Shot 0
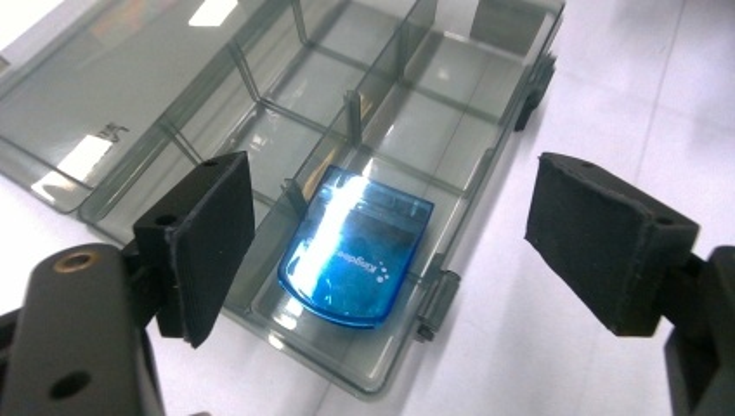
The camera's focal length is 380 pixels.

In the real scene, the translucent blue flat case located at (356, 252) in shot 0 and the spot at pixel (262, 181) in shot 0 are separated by 2.6 inches, point to point.
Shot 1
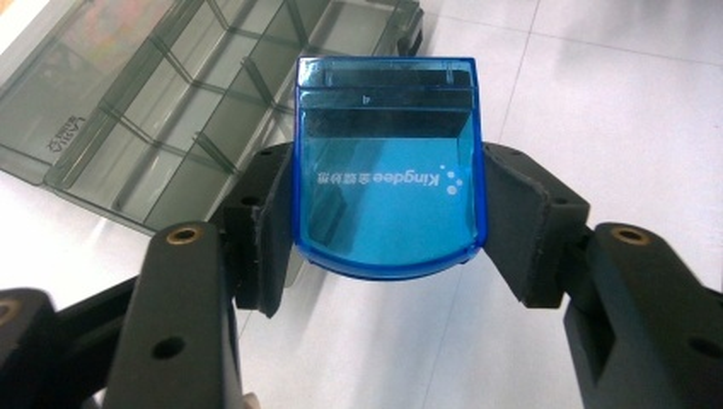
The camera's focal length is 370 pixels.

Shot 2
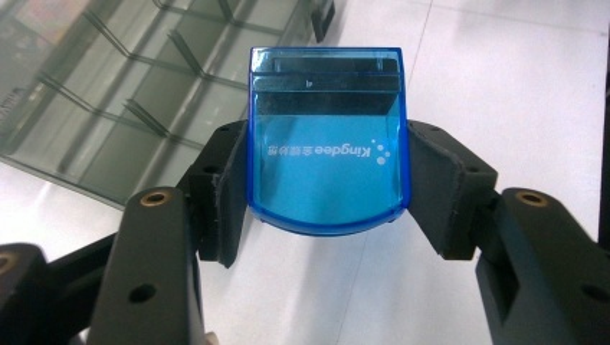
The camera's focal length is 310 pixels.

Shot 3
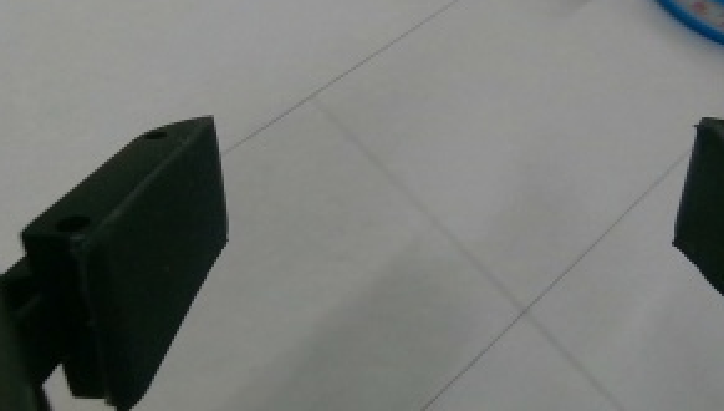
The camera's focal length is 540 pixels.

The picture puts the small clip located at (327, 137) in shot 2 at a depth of 4.0 inches.
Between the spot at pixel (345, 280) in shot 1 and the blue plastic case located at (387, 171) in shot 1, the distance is 3.9 inches.
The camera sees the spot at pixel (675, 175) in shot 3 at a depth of 5.9 inches.
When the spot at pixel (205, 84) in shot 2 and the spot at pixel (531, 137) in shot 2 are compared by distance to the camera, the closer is the spot at pixel (531, 137) in shot 2.
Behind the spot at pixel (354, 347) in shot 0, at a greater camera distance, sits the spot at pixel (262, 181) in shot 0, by 1.2 inches.
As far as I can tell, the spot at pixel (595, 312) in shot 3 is 5.3 inches from the camera.
